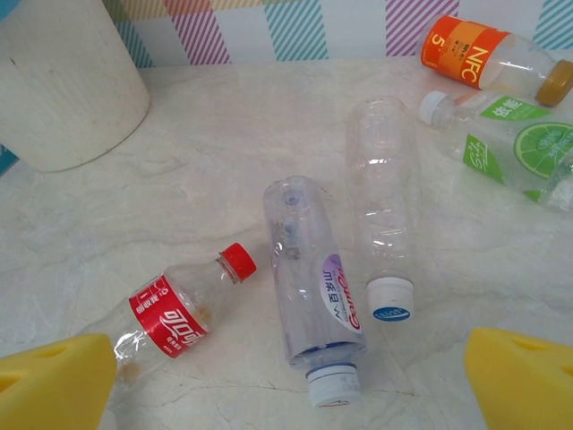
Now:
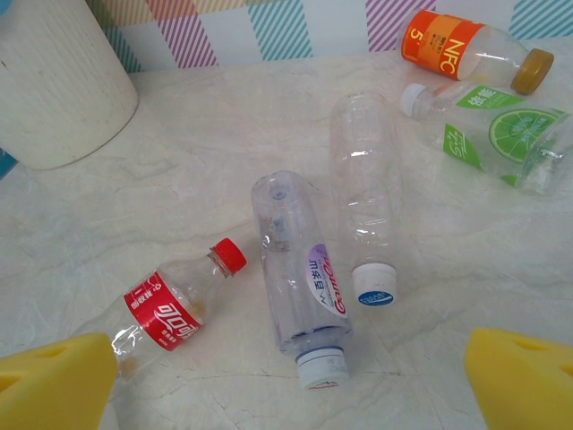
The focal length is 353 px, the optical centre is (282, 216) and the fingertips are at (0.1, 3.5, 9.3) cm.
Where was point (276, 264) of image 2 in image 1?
[287, 272]
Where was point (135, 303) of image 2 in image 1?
[140, 307]
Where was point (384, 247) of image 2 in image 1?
[401, 260]
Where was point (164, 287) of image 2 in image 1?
[171, 291]
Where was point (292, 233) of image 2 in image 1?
[304, 241]
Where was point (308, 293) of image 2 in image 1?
[321, 305]
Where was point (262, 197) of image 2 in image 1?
[275, 202]
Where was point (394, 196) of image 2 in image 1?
[412, 207]
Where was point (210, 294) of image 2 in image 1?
[218, 300]
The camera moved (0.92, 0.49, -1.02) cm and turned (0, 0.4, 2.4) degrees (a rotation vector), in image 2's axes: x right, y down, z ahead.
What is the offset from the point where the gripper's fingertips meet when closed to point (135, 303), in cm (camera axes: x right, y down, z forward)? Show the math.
Match in image 1: (140, 307)
Lens distortion: small
Without the rotation = (140, 307) rotated by (0, -0.4, -2.4) degrees = (141, 313)
Shift in y = 313 - 303 = 10 px
Pixels from centre = 313 - 216 = 97 px
Depth = (focal length × move down - pixels from centre × move ahead) / shift = (353 × 0.49 - 97 × (-1.02)) / 10 = (172.97 - (-98.94)) / 10 = 271.91 / 10 = 27.2 cm
Right of the camera = (x - centre x) × depth / focal length = (135 - 282) × 27.2 / 353 = -11.3 cm
Down from the camera = (y - centre y) × depth / focal length = (303 - 216) × 27.2 / 353 = 6.7 cm
From the fingertips = (right, down, depth) - fingertips = (-11.3, 6.7, 27.2) - (0.1, 3.5, 9.3) = (-11.4, 3.2, 17.9) cm
If I closed now, would that point be between the fingertips? no
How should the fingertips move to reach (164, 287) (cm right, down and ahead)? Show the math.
Match in image 1: (171, 291)
Lens distortion: small
Without the rotation = (171, 291) rotated by (0, -0.4, -2.4) degrees = (172, 296)
Shift in y = 296 - 287 = 9 px, too small to triangulate
Depth ≈ 26.8 cm
Right of the camera = (x - centre x) × depth / focal length = (164 - 282) × 26.8 / 353 = -9.0 cm
Down from the camera = (y - centre y) × depth / focal length = (287 - 216) × 26.8 / 353 = 5.4 cm
From the fingertips = (right, down, depth) - fingertips = (-9.0, 5.4, 26.8) - (0.1, 3.5, 9.3) = (-9.1, 1.9, 17.5) cm
If I closed now, would that point be between the fingertips? no
